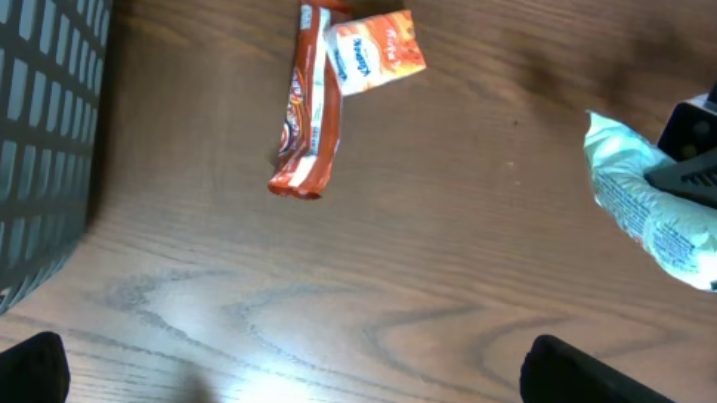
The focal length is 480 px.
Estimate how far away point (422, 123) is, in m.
0.416
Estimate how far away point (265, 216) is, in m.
0.407
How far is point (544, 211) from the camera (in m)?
0.423
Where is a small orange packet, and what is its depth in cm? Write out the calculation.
Position in the image: (312, 117)
Edges: (289, 89), (340, 98)
Span in pixels = √((340 - 289)² + (98 - 89)²) = 52 px
True span ≈ 4.4 cm
Distance from the camera = focal length · true span / span in pixels = 480 · 4.4 / 52 = 40.6 cm
